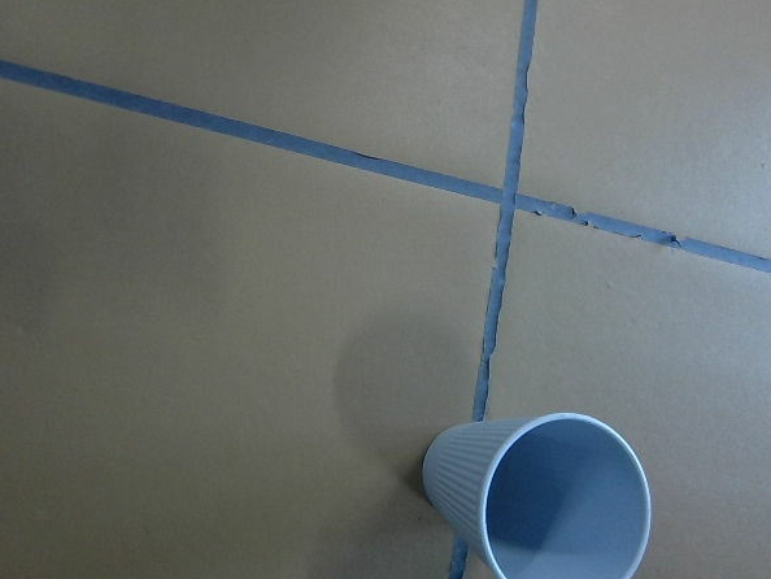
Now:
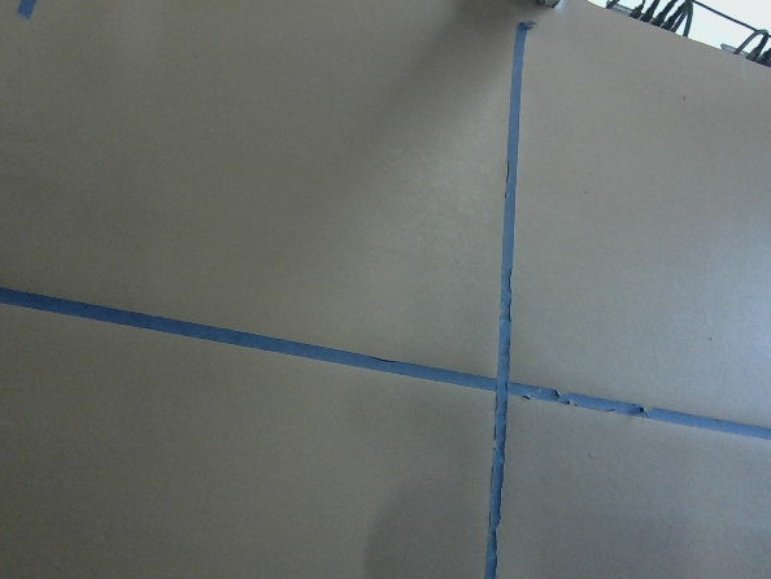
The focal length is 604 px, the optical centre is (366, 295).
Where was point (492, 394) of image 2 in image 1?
[496, 206]
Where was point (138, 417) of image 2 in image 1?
[66, 198]
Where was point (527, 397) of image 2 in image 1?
[538, 214]
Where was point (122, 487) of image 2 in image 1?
[47, 276]
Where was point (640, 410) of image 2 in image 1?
[671, 239]
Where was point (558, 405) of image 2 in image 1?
[574, 225]
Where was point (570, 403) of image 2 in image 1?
[588, 224]
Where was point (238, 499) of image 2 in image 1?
[185, 299]
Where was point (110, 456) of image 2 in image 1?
[33, 239]
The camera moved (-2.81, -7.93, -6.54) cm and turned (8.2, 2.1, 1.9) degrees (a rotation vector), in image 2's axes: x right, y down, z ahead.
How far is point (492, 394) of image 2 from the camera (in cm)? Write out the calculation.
In image 1: (496, 206)
Lens distortion: small
Without the rotation = (496, 206) rotated by (-8.2, -2.1, -1.9) degrees = (470, 290)
Shift in y = 290 - 394 = -104 px
Pixels from centre = 290 - 295 = -5 px
Depth = (focal length * move down - pixels from centre * move ahead) / shift = (604 * (-7.93) - (-5) * (-6.54)) / (-104) = (-4789.72 - 32.7) / (-104) = -4822.42 / (-104) = 46.4 cm
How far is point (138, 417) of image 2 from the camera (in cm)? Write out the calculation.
In image 1: (66, 198)
Lens distortion: small
Without the rotation = (66, 198) rotated by (-8.2, -2.1, -1.9) degrees = (40, 295)
Shift in y = 295 - 417 = -122 px
Pixels from centre = 295 - 295 = 0 px
Depth = (focal length * move down - pixels from centre * move ahead) / shift = (604 * (-7.93) - 0 * (-6.54)) / (-122) = (-4789.72 - 0) / (-122) = -4789.72 / (-122) = 39.3 cm
